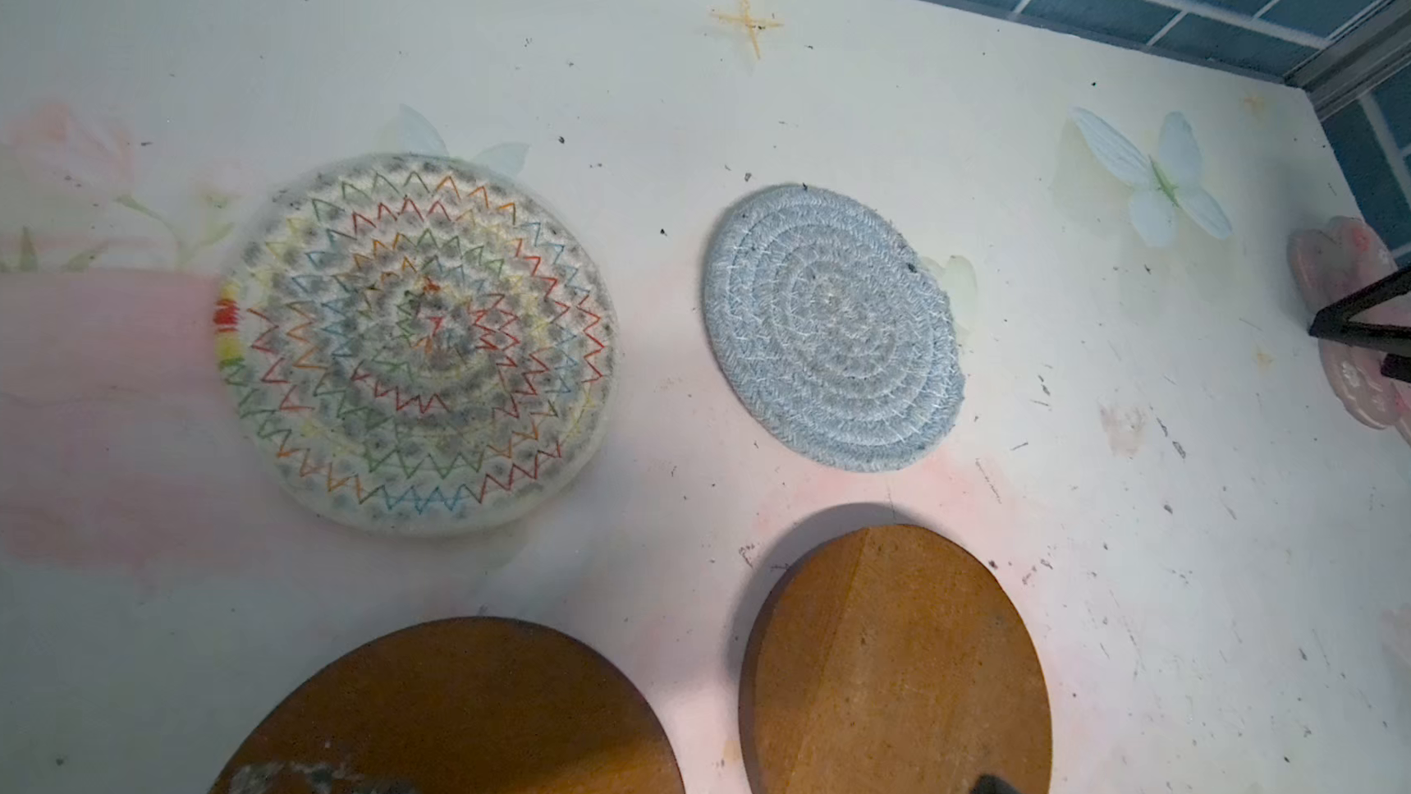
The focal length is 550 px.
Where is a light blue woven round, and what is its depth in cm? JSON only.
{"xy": [824, 309], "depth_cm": 20.6}
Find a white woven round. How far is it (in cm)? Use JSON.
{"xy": [414, 317], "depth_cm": 15.6}
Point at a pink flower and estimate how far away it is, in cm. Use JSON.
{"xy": [75, 153], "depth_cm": 14.3}
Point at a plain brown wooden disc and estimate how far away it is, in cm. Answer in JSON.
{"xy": [485, 710], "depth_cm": 13.6}
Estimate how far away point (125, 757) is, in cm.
11.8
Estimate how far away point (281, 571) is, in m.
0.14
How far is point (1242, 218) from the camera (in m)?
0.33
